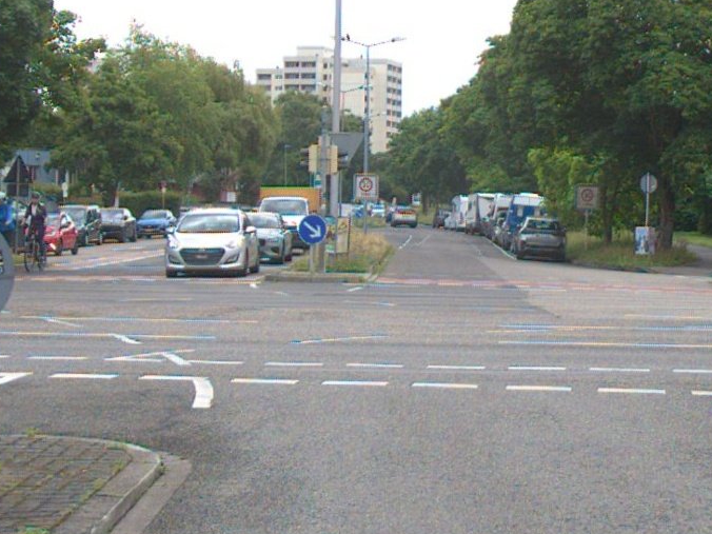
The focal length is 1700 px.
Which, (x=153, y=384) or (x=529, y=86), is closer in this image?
(x=153, y=384)

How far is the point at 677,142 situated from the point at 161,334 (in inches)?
1533

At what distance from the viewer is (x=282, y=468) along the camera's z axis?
363 inches

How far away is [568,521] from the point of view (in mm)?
7797

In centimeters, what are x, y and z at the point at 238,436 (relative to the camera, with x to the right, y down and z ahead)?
(-70, 97, 1035)

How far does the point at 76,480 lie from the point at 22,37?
34.0m

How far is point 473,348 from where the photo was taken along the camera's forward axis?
17.1 meters

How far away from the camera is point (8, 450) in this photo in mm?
9603

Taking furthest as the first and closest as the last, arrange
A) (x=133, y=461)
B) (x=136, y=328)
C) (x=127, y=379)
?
(x=136, y=328), (x=127, y=379), (x=133, y=461)

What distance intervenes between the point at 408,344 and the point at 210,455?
7.93 meters

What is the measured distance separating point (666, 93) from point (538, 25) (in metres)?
5.01

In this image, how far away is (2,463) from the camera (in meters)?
8.77

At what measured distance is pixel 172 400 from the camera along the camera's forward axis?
1200 centimetres

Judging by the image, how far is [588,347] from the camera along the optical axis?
17463 millimetres

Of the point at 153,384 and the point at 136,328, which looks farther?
the point at 136,328

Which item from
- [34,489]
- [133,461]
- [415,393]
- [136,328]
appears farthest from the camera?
[136,328]

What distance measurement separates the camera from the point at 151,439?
1026 cm

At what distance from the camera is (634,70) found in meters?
54.8

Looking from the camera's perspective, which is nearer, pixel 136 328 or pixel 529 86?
pixel 136 328

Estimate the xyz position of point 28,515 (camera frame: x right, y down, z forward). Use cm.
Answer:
(-144, 104, 767)

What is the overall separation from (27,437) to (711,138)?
48.6 m

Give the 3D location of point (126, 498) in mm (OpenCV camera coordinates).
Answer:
(-1073, 1042, 8160)

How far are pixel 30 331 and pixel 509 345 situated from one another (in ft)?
17.9
